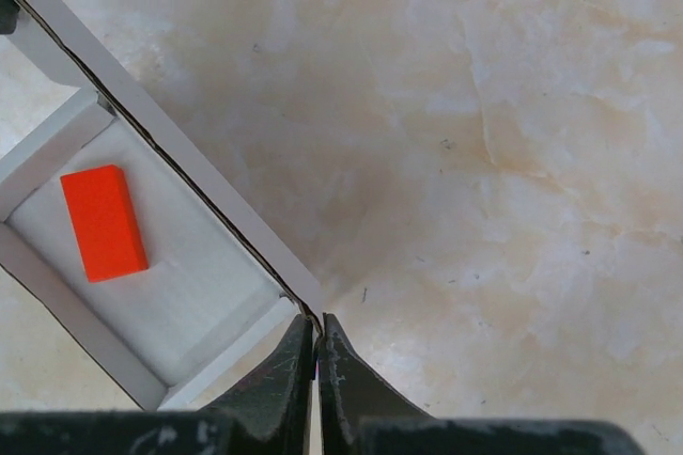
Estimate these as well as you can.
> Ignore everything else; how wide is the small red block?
28 mm
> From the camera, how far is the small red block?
214 mm
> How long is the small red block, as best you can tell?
50 mm
